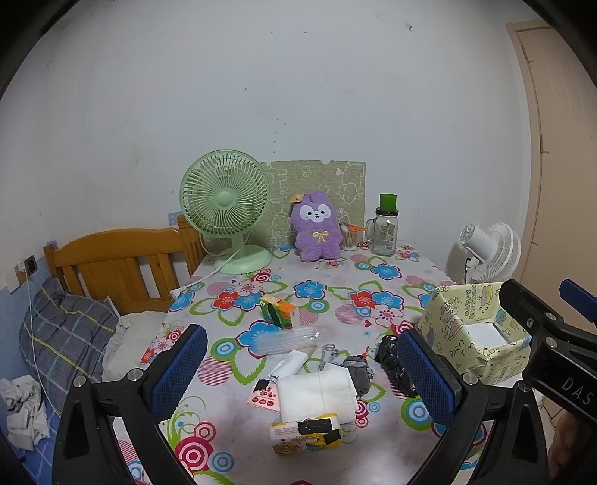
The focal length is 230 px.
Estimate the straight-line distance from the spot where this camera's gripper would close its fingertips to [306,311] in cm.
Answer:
32.8

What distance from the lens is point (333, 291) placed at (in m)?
0.511

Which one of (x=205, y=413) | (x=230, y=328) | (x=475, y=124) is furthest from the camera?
(x=475, y=124)

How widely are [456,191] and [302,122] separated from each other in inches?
26.28

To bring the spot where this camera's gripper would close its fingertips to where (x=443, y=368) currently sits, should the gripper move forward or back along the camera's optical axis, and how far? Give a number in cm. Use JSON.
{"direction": "back", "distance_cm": 6.2}

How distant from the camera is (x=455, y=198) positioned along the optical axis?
775mm

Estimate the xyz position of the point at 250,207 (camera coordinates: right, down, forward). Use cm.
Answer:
(-11.9, -12.4, 51.9)

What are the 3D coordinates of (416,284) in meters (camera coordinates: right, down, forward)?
(0.289, 0.058, 0.521)

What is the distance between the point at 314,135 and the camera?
0.651m

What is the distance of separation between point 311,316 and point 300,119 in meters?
0.584

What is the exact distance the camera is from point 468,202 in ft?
2.575

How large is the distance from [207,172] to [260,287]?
0.298 m

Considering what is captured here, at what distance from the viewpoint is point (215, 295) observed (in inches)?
19.98

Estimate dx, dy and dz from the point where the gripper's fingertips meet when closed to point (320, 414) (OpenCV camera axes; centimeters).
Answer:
(2.2, 13.8, 8.6)

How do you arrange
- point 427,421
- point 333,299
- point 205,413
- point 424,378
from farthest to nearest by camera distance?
point 333,299
point 205,413
point 427,421
point 424,378

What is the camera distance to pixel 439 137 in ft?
2.195

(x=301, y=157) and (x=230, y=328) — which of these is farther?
(x=301, y=157)

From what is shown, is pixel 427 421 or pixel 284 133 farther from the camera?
pixel 284 133

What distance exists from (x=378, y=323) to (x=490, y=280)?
24.45 inches

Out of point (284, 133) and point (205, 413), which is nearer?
point (205, 413)

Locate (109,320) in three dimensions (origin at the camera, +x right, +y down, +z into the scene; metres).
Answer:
(-0.758, 0.237, 0.653)

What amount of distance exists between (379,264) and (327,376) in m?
0.448

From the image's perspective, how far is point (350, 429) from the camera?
8.68 inches

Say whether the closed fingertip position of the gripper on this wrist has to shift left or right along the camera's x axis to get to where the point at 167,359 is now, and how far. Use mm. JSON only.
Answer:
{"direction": "left", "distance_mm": 52}

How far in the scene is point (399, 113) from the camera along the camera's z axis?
0.631 metres

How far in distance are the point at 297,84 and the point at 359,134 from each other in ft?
0.865

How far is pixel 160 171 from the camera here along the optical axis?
0.627 meters
